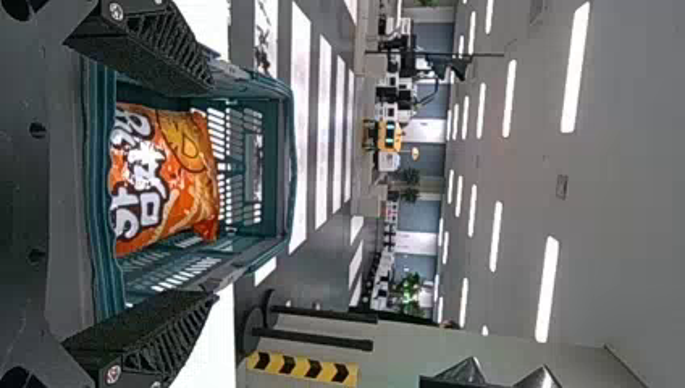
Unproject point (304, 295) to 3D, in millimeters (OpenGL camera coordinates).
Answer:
(-429, -1157, -3947)

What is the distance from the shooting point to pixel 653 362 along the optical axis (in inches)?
89.62

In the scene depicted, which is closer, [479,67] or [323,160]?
[323,160]

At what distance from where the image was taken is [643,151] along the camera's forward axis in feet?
8.192

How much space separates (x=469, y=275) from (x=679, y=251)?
241.51 inches

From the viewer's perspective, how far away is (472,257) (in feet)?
25.991

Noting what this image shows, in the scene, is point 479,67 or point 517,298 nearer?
point 517,298

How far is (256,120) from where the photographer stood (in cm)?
47.0

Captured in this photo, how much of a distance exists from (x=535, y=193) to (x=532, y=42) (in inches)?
87.53

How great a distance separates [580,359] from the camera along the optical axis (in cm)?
261.2

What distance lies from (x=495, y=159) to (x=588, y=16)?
3.451 meters

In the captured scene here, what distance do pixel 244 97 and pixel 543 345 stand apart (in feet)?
10.629

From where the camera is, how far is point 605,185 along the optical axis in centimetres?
294.9

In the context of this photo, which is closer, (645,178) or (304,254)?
(645,178)

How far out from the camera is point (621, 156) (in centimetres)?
276.0

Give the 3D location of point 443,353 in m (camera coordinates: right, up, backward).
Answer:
(0.769, -1.228, -2.659)

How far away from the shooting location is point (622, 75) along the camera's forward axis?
2.804 meters

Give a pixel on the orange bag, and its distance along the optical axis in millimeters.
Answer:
(165, 173), 341 millimeters
